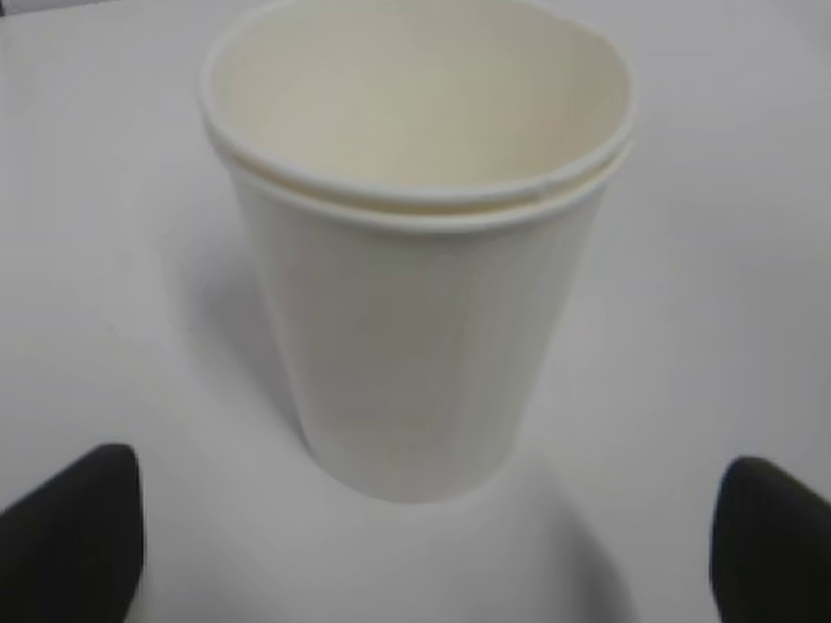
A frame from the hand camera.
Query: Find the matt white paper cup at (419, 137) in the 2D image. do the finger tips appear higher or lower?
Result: Lower.
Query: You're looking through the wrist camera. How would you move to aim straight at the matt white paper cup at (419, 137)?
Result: Left: 3 mm, up: 39 mm.
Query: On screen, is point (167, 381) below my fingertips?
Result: No.
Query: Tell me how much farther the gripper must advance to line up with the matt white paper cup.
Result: 68 mm.
